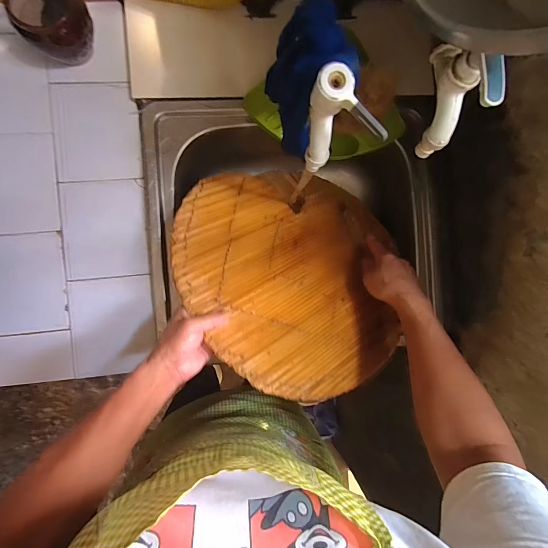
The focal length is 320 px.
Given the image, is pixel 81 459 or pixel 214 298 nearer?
pixel 81 459

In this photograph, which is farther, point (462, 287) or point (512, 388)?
point (462, 287)

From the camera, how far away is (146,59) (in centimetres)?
49.5

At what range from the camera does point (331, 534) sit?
7.85 inches

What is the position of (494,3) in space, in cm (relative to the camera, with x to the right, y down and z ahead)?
(20.2, -24.7, 29.4)

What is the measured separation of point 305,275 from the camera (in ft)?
1.633

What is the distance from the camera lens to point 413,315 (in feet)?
1.340

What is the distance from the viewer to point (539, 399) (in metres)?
0.392

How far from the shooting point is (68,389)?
1083 mm

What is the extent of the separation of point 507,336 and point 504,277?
0.079 meters

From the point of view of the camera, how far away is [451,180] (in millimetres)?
560

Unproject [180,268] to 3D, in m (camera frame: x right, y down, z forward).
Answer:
(-0.124, -0.008, 0.429)

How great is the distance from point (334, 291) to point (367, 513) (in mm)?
315

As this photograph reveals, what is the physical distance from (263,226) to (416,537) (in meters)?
0.397

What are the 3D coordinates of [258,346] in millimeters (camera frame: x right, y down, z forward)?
(-20, 97, 429)

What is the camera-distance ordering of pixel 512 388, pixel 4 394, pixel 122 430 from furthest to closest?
pixel 4 394
pixel 512 388
pixel 122 430

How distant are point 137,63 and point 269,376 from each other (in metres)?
0.506

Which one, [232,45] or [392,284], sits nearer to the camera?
[392,284]

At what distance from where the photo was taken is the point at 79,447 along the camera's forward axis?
0.309 m

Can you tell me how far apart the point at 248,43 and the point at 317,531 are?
23.99 inches

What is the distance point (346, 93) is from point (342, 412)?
1004 mm

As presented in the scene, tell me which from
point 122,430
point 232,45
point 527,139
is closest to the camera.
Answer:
point 122,430

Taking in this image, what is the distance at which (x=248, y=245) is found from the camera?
0.479 meters
